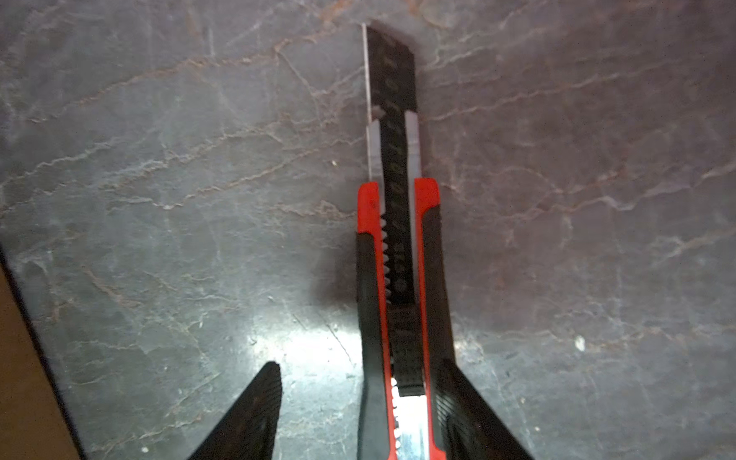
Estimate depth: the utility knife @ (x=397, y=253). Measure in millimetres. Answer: 105
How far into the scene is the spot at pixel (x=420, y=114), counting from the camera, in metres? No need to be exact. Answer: 0.11
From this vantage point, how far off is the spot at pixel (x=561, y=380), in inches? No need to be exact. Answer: 5
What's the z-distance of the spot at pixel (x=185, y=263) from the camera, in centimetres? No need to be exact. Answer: 12
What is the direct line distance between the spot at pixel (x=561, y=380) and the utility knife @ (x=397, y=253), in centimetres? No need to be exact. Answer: 9
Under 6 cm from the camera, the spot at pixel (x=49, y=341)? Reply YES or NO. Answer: NO
